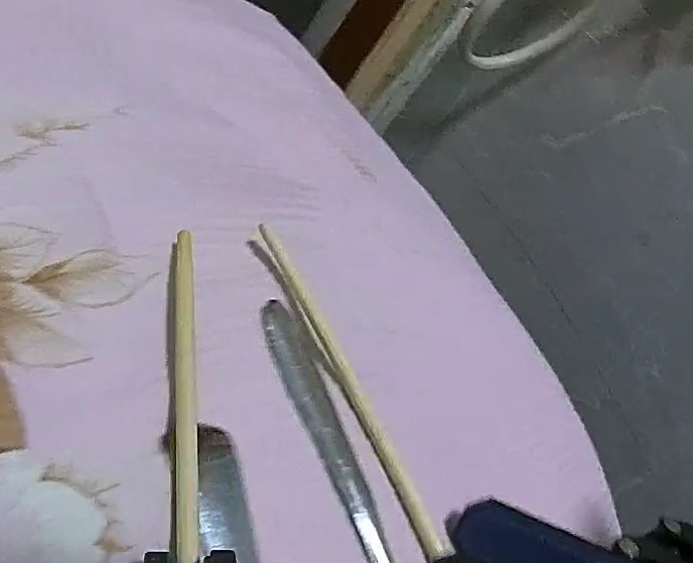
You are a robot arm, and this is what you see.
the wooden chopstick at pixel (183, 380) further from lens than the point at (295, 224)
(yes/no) No.
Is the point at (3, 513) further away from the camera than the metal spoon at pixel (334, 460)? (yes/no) No.
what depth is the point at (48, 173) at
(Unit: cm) Around 16.8 cm.
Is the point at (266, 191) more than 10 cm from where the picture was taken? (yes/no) Yes.
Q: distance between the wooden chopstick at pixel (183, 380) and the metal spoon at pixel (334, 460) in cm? Around 4.5 cm.
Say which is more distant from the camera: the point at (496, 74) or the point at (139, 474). The point at (496, 74).
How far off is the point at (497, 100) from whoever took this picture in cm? Around 89.6 cm.
